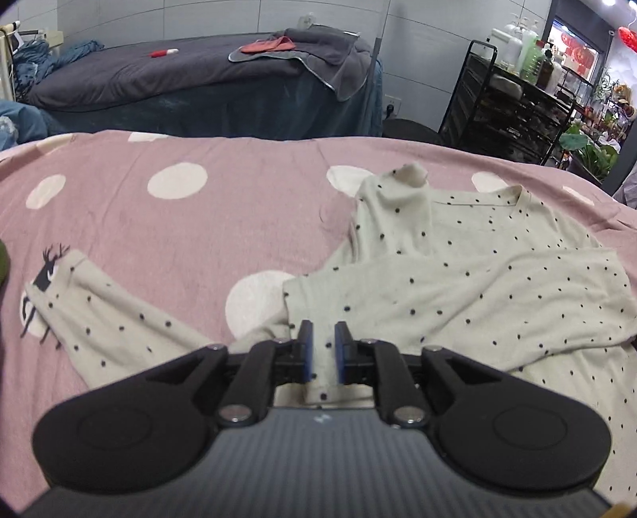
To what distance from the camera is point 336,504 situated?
0.036m

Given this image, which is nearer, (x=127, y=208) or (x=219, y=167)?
(x=127, y=208)

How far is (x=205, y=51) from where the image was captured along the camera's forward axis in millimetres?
710

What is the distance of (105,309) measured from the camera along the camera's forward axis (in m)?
0.180

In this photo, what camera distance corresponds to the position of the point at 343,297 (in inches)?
7.70

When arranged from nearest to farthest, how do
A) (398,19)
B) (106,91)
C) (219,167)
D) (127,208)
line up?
(127,208), (219,167), (106,91), (398,19)

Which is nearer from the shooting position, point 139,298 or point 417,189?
point 139,298

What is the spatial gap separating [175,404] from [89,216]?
0.289 meters

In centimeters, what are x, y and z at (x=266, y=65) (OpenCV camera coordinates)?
(-13.0, -46.8, 60.8)

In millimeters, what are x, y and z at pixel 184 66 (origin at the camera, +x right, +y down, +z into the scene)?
(-388, -542, 651)

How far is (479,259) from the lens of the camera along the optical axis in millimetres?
241

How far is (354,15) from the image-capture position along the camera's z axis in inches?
38.62

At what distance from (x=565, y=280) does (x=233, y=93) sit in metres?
0.807

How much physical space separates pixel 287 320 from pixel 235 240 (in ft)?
0.322

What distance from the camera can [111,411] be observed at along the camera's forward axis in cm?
5.0

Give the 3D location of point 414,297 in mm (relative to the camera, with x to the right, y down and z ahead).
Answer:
(66, 29, 197)

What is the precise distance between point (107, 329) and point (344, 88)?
743 mm

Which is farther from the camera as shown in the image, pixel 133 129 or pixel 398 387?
pixel 133 129

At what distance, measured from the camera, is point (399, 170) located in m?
0.289

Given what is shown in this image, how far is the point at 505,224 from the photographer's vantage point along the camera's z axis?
11.42 inches

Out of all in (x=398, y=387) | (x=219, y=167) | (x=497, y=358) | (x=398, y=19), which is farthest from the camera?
(x=398, y=19)

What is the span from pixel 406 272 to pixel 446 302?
3.8 cm

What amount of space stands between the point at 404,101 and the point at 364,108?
0.633 m
